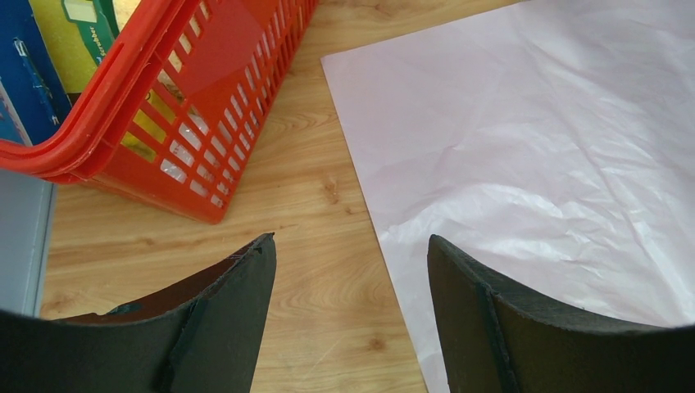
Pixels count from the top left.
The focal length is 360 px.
Operator: At what distance from the camera does point (4, 251) appear? Measure in metres.
Robot: Around 0.384 m
Operator: Please identify which of point (119, 83) and point (132, 178) is nearest the camera.
Robot: Point (119, 83)
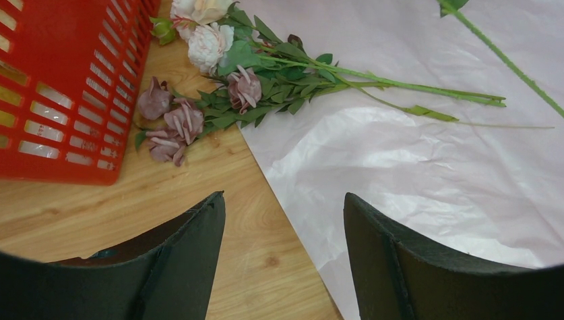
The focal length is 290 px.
Operator: At what distance from the camera does point (550, 106) appear? Measure in metres.
Robot: Around 0.371 m
Operator: Please identify which of point (38, 41) and point (455, 91) is nearest the camera.
Robot: Point (38, 41)
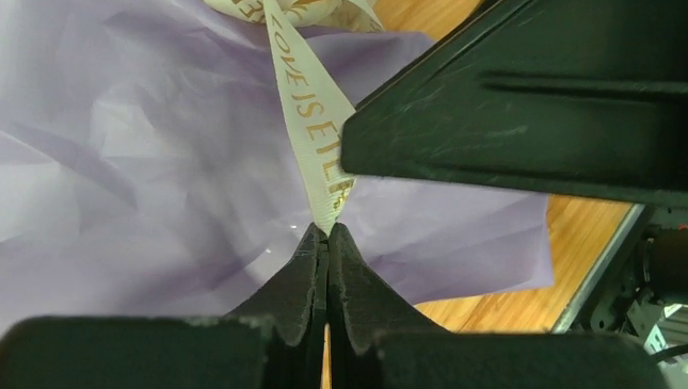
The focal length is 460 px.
Operator: At what distance from the camera does point (2, 45) appear? Measure in metres.
Robot: Around 0.181 m
Operator: Please identify which of point (445, 3) and point (219, 176) is nearest the camera.
Robot: Point (219, 176)
